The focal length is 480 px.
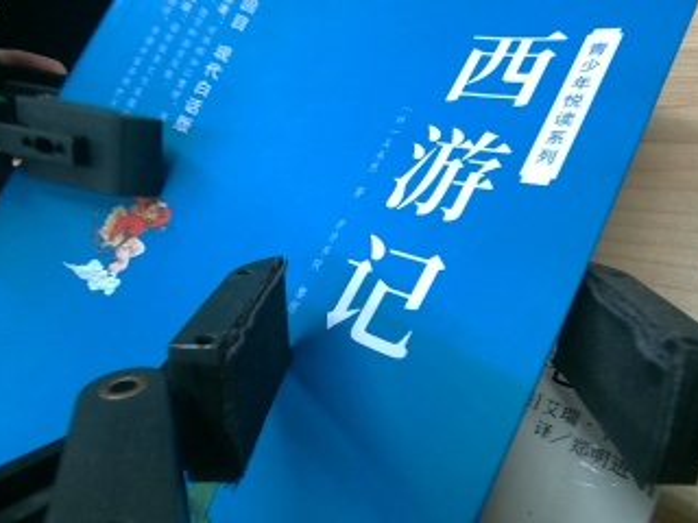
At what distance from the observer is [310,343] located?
9.5 centimetres

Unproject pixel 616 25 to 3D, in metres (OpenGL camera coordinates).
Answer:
(0.052, 0.046, -0.088)

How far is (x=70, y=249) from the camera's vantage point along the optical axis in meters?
0.16

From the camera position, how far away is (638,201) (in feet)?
0.42

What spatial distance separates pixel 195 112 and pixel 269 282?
97mm

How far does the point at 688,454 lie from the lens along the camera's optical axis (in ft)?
0.21

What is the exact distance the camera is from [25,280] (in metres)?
0.17

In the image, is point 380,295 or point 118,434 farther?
point 380,295

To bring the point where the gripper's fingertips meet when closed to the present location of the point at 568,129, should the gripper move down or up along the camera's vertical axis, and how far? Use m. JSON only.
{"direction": "up", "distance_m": 0.031}

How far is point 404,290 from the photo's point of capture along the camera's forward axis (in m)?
0.09

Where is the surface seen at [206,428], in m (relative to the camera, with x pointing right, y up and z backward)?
(-0.020, -0.023, -0.067)

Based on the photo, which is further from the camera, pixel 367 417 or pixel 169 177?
pixel 169 177

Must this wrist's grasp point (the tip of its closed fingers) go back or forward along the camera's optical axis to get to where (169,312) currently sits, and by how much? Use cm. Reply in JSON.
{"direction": "forward", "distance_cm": 2.5}

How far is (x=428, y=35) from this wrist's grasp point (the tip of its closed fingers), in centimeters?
6.6

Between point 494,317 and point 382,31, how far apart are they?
95mm

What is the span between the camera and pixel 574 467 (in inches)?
4.07

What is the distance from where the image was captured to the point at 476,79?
0.10 meters

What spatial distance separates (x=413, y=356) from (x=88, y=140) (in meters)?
0.12

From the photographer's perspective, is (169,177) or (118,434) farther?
(169,177)

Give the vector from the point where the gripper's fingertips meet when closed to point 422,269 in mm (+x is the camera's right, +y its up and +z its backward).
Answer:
(-4, 5, 22)

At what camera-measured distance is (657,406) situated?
0.207 ft

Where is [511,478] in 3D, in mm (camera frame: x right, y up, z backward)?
(39, -52, -109)

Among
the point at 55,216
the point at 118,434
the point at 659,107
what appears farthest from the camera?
the point at 55,216

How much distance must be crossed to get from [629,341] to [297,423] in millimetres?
60

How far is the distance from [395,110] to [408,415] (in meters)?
0.08

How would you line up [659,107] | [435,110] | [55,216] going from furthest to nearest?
1. [55,216]
2. [659,107]
3. [435,110]

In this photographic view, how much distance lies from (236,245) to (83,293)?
0.188ft
